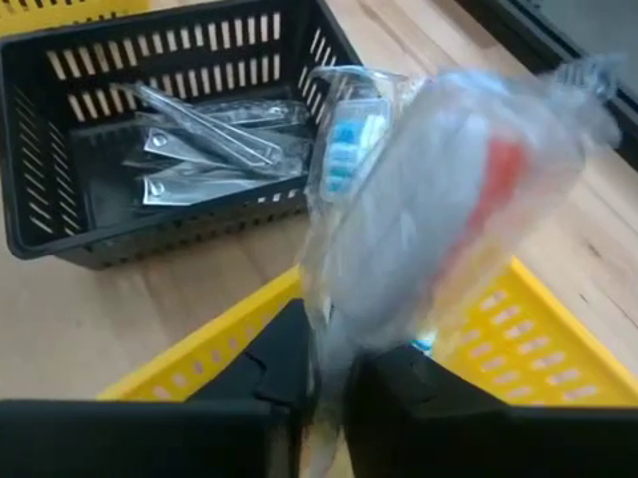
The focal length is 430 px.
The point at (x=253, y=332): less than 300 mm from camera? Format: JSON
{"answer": true}
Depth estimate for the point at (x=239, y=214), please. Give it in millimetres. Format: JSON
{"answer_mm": 180}
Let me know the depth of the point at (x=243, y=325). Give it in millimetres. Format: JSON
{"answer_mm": 143}
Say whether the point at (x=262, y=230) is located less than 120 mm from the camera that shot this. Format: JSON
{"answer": false}
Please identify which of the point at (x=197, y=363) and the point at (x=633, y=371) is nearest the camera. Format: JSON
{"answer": "point at (x=197, y=363)"}
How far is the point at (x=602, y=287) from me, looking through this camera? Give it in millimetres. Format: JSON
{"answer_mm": 233}
